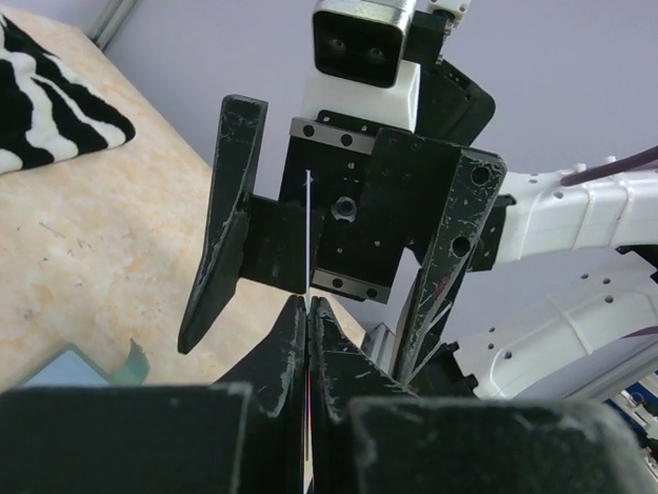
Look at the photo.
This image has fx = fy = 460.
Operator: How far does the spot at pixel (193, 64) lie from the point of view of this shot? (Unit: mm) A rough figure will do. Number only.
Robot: 789
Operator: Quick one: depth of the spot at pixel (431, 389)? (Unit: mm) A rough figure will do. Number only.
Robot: 461
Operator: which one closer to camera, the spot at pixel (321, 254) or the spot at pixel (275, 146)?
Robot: spot at pixel (321, 254)
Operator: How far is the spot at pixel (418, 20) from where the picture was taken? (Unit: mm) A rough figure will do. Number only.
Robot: 196
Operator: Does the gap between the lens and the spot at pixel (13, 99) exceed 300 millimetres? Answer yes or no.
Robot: Yes
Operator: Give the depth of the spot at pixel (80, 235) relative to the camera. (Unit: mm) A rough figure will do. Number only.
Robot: 417
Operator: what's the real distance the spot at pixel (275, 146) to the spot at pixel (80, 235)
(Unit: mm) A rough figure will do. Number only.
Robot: 428
